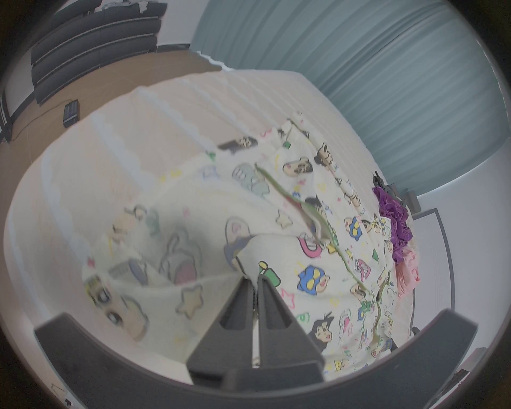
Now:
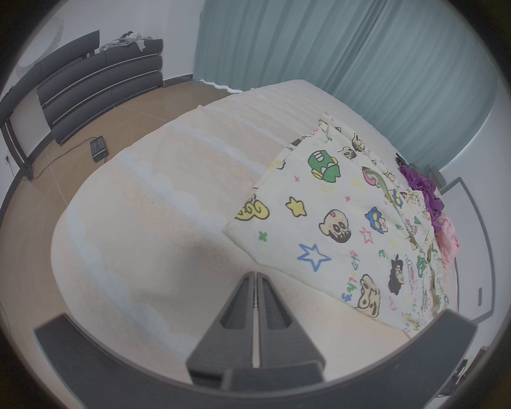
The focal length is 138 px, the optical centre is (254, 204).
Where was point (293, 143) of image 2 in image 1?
[222, 146]
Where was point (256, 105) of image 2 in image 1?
[205, 90]
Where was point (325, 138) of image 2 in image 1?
[280, 143]
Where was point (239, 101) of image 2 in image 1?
[187, 83]
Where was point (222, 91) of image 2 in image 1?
[215, 67]
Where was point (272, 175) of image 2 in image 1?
[158, 193]
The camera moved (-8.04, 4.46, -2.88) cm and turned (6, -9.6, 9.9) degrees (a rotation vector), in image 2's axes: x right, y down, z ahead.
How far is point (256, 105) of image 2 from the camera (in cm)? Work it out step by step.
In image 1: (205, 90)
Lens distortion: too large to triangulate
Depth ≈ 24.2 cm
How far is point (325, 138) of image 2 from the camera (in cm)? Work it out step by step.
In image 1: (280, 143)
Lens distortion: too large to triangulate
Depth ≈ 23.5 cm
